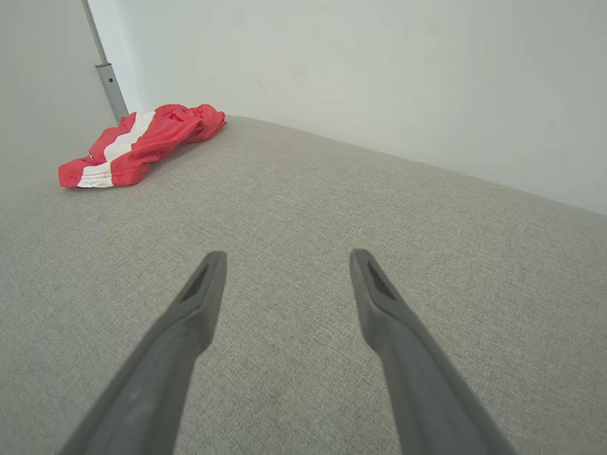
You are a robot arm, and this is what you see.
the point at (410, 42) depth: 490 mm
the point at (461, 203) depth estimate: 307 mm
lens-to-point at (287, 361) distance: 182 mm
closest between the point at (531, 304) and the point at (263, 79): The point at (531, 304)
distance camera to the point at (49, 75): 824 mm
lens-to-point at (35, 62) distance: 791 mm
est. distance the point at (35, 62) to the point at (461, 203): 1058 mm
